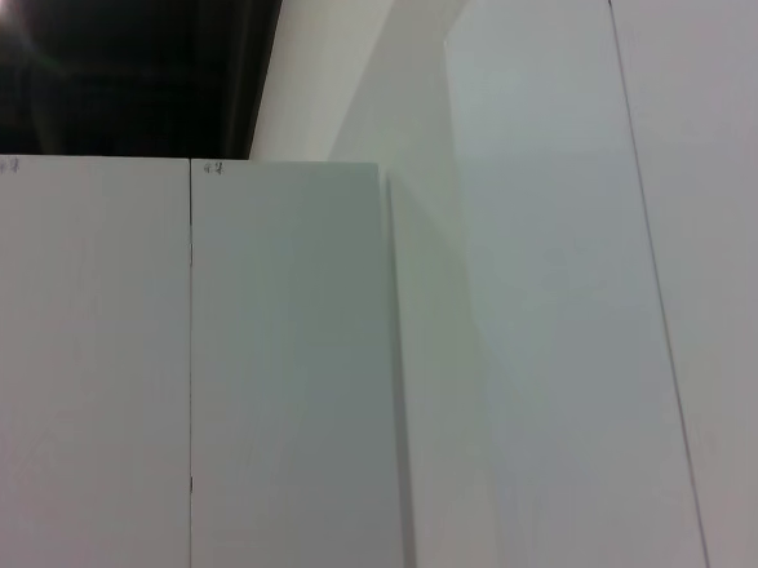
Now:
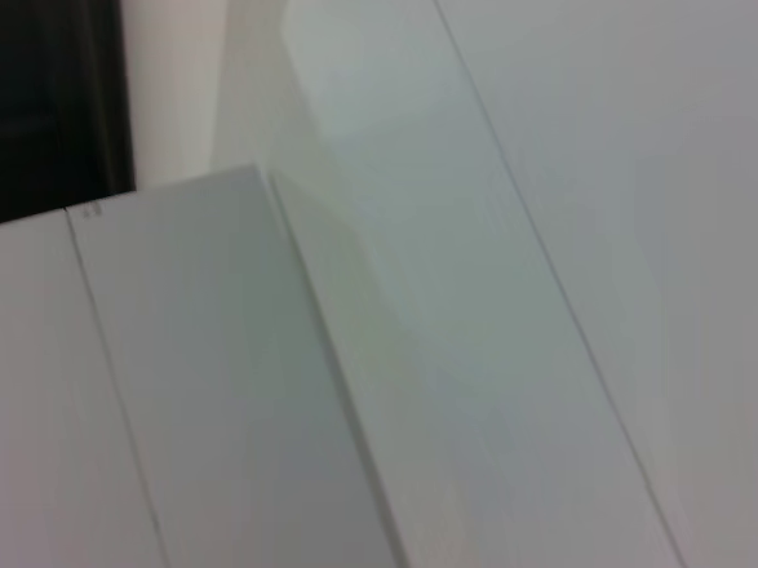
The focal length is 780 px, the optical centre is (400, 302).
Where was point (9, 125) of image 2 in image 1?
[149, 72]
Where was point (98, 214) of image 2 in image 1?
[219, 172]
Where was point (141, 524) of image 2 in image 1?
[177, 475]
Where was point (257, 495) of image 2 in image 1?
[293, 479]
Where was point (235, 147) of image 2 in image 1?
[362, 143]
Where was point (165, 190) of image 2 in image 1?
[287, 166]
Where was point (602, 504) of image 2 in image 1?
out of view
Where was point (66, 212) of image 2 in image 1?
[190, 162]
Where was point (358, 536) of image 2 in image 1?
[378, 549]
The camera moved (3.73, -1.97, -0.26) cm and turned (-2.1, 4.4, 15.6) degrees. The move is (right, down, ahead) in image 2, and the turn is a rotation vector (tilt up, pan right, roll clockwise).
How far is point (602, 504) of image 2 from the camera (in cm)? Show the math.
In image 1: out of view, so can't triangulate
Depth by eye ≈ 63.3 cm
